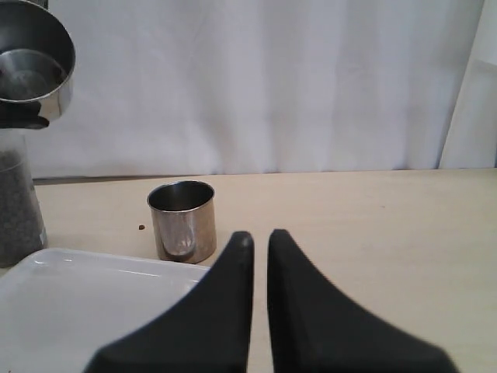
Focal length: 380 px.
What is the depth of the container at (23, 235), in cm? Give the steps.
True size ≈ 15.5 cm
Endpoints: (23, 135), (23, 258)
Size in pixels = 258 − 135 = 123 px
Depth = focal length × true size ÷ size in pixels = 380 × 15.5 ÷ 123 = 47.9 cm
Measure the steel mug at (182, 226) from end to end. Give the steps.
True size ≈ 10.9 cm
Endpoints: (180, 181), (184, 262)
Size in pixels = √((184 − 180)² + (262 − 181)²) = 81 px
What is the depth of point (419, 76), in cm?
65.0
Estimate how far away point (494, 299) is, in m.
0.406
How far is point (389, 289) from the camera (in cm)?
42.5
